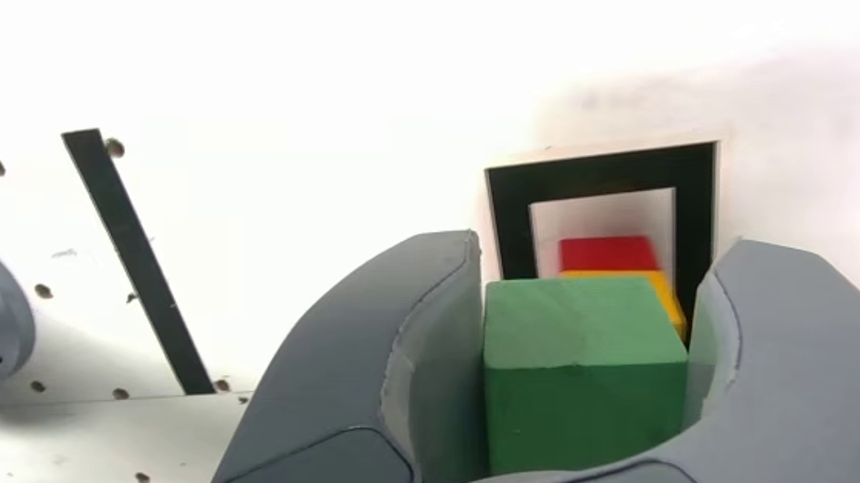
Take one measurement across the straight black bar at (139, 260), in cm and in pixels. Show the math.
True size ~ 14.8 cm
Edges: (78, 130), (203, 393)
Size in the image = sqrt((203 - 78)**2 + (393 - 130)**2) = 291 px
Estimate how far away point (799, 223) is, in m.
0.260
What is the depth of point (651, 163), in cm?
25.4
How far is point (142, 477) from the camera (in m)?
0.375
